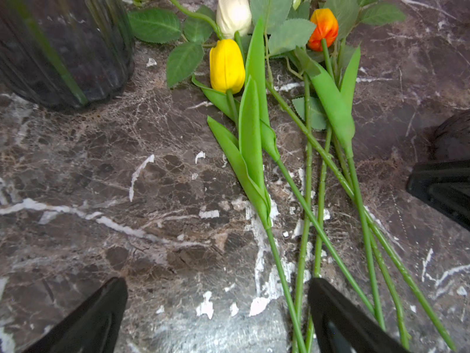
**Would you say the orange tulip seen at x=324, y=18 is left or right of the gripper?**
Easy: right.

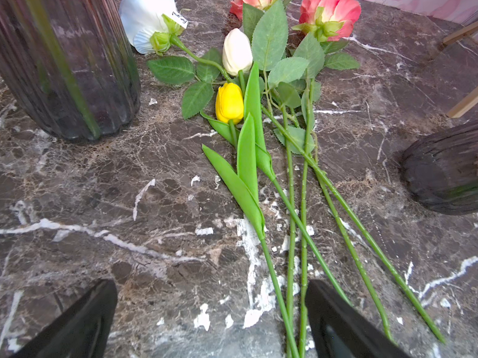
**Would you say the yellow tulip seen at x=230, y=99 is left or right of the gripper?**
Easy: right.

